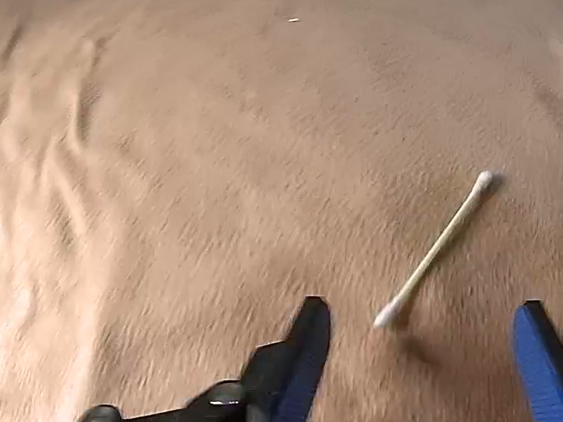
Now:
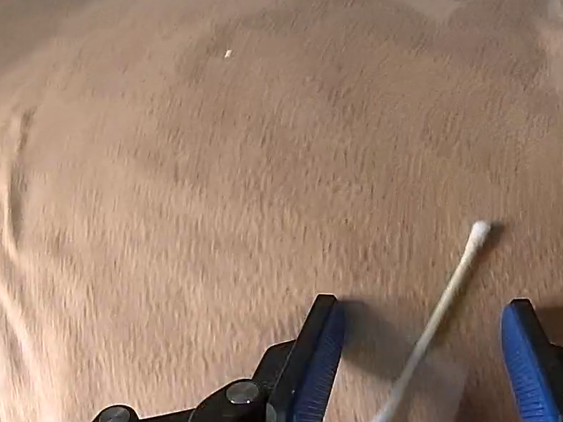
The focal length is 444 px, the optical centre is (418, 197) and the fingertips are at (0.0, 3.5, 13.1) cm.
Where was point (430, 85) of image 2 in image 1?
[458, 68]
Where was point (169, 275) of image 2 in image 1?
[229, 179]
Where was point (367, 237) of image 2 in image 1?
[397, 169]
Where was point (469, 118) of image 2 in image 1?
[486, 97]
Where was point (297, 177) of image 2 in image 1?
[346, 119]
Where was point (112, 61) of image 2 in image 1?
[187, 9]
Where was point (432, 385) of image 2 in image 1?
[435, 289]
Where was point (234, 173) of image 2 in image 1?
[293, 110]
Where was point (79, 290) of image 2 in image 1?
[143, 184]
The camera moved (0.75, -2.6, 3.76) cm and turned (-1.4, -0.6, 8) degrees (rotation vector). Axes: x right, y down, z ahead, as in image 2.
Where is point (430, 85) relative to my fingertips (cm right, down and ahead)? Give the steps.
In image 1: (458, 68)
Lens distortion: small
Without the rotation = (458, 68) rotated by (1.4, 0.6, -8) degrees = (444, 51)
Parallax in y = 51 - 85 = -34 px
Pixels from centre = 51 - 197 = -146 px
Depth = (focal length · move down - pixels from centre · move ahead) / parallax = (444 · (-2.6) - (-146) · 3.76) / (-34) = (-1154.4 - (-548.96)) / (-34) = -605.44 / (-34) = 17.8 cm
Right of the camera = (x - centre x) · depth / focal length = (430 - 418) · 17.8 / 444 = 0.5 cm
Down from the camera = (y - centre y) · depth / focal length = (85 - 197) · 17.8 / 444 = -4.5 cm
Offset = (right, down, depth) - fingertips = (0.5, -4.5, 17.8) - (0.0, 3.5, 13.1) = (0.5, -8.0, 4.7) cm
If I closed now, would that point be between the fingertips? no
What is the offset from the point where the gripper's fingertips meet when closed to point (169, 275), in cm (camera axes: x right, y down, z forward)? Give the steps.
In image 1: (229, 179)
Lens distortion: too large to triangulate
Depth ≈ 12.5 cm
Right of the camera ≈ -8.0 cm
Down from the camera ≈ 2.5 cm
Offset = (right, down, depth) - fingertips = (-8.0, 2.5, 12.5) - (0.0, 3.5, 13.1) = (-8.0, -1.0, -0.6) cm
If I closed now, would that point be between the fingertips? no
